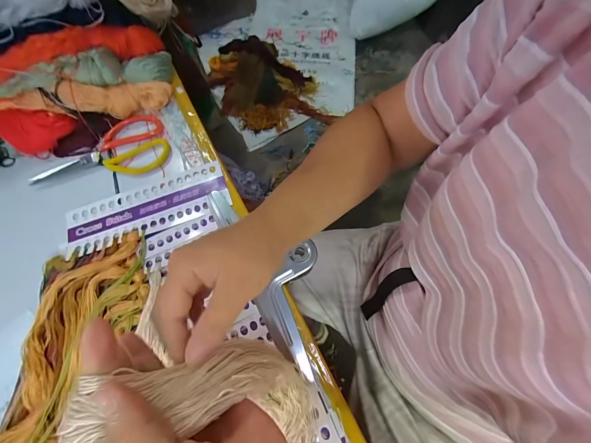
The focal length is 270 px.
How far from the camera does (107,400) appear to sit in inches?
5.11

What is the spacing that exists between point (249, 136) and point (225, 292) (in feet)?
3.50

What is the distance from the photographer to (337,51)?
1336mm

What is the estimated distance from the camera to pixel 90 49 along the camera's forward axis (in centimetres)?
43.6

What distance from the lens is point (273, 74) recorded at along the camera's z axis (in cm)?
119.6

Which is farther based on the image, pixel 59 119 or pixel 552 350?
pixel 59 119

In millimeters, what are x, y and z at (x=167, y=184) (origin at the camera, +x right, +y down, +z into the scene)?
(-203, -59, 432)

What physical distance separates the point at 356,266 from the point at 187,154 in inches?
13.64

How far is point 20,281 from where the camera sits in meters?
0.39

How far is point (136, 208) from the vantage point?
418mm

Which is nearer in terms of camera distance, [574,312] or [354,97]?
[574,312]

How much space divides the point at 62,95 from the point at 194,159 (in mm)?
217

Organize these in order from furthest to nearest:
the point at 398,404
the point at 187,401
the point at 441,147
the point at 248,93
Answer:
the point at 248,93 > the point at 398,404 > the point at 441,147 > the point at 187,401

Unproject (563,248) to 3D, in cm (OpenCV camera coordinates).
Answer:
(16.8, 1.7, 17.1)

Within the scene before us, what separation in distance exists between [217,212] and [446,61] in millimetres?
331

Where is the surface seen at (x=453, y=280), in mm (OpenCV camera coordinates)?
(156, 59, 269)

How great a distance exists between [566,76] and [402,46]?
1.39 meters

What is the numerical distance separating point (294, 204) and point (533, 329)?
201 mm

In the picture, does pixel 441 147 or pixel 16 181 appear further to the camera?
pixel 16 181

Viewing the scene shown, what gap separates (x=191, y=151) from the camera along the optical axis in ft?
1.48

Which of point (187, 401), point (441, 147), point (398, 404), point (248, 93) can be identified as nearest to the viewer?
point (187, 401)

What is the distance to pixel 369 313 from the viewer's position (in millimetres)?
402

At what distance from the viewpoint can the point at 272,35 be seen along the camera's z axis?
137.1 cm
